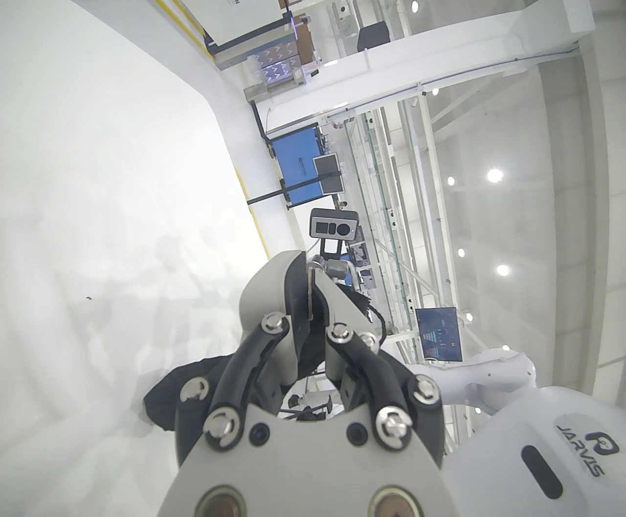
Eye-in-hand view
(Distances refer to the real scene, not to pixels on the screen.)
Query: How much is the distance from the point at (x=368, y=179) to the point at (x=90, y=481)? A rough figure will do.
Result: 6041 mm.
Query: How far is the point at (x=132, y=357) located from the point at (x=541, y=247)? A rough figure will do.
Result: 5264 mm.
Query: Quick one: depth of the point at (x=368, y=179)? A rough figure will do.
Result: 5517 mm.
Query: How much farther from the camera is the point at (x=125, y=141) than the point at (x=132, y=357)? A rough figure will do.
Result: 59 mm.
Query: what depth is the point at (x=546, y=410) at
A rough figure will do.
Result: 304 mm.
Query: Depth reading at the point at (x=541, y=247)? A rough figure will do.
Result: 3617 mm.
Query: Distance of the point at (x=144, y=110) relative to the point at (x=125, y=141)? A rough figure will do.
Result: 90 mm.
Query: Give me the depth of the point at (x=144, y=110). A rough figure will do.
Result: 330 mm.
